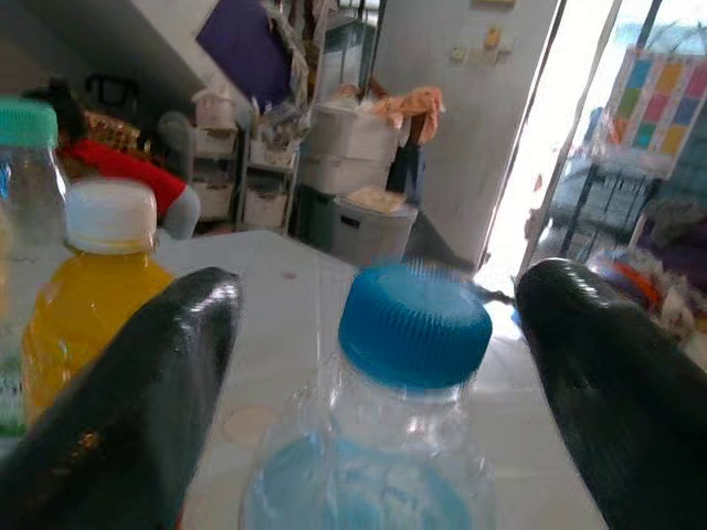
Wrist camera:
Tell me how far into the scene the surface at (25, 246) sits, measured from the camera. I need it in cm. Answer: 19.7 cm
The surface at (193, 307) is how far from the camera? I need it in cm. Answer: 7.6 cm
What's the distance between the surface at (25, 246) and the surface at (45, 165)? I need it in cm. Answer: 3.8 cm
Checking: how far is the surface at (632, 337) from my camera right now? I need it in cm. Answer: 6.8 cm
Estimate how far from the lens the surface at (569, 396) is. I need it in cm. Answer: 8.0 cm
